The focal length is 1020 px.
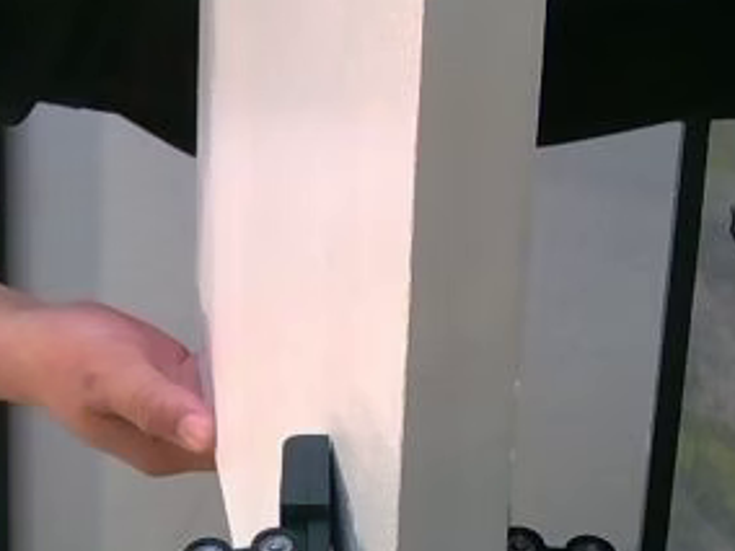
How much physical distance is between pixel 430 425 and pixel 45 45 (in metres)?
0.517

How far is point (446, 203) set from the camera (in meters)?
0.120

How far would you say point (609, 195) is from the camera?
150.3cm

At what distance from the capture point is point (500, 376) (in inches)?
4.92

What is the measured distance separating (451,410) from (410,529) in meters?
0.017

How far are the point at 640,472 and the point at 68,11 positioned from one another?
4.289 feet

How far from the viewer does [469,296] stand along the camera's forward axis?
0.123 m

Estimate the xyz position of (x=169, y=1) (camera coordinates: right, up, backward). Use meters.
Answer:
(-0.116, 0.161, -0.583)

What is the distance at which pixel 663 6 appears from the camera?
65.7cm

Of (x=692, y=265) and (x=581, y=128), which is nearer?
(x=581, y=128)

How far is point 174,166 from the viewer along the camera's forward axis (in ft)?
4.405

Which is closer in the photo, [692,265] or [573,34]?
[573,34]

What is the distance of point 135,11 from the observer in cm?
58.2

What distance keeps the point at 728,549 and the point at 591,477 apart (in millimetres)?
226

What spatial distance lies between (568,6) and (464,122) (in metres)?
0.560

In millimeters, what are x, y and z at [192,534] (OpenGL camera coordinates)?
(-251, -370, -1471)

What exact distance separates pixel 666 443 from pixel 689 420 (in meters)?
0.070

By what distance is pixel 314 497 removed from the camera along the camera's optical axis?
0.159 m

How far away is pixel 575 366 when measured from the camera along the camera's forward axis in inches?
61.42

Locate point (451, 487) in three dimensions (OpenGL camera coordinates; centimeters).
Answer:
(1.0, -2.6, -12.9)
